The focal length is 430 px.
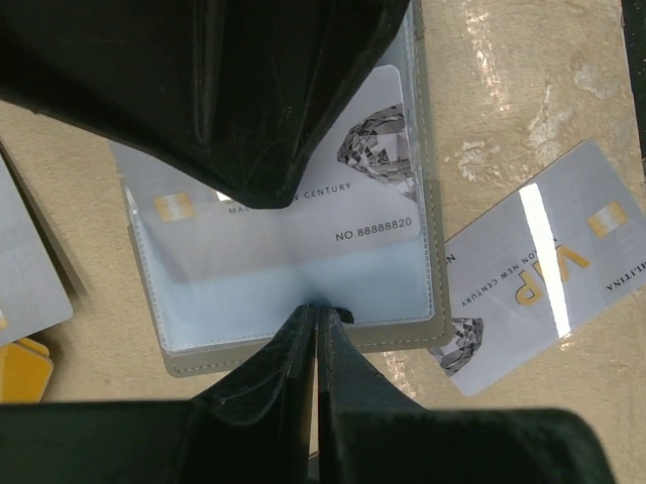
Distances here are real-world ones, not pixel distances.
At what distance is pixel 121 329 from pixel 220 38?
12.6cm

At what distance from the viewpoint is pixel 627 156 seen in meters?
0.135

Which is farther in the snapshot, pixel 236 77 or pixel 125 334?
pixel 125 334

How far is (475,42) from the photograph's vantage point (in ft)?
0.431

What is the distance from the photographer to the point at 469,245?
14.6 centimetres

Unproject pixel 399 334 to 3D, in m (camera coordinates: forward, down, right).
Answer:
(0.149, 0.032, 0.027)

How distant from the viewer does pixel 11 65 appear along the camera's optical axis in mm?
66

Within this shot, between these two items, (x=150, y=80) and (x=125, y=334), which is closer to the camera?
(x=150, y=80)

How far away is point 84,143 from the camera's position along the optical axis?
0.486ft

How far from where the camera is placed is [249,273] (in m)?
0.147

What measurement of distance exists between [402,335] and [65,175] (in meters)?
0.128

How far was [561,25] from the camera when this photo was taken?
12.8 centimetres

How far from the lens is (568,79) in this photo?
5.18 inches

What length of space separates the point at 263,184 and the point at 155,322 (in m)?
0.079

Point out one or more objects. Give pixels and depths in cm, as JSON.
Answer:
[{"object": "tan bench", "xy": [531, 91], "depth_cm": 13.3}, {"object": "card holder", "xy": [438, 252], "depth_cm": 14.3}, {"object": "loose silver card", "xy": [551, 267], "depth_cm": 14.5}]

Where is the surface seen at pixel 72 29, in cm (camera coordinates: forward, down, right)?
(6.7, -3.2, -3.8)

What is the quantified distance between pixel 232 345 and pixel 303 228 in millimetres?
51

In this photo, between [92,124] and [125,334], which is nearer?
[92,124]
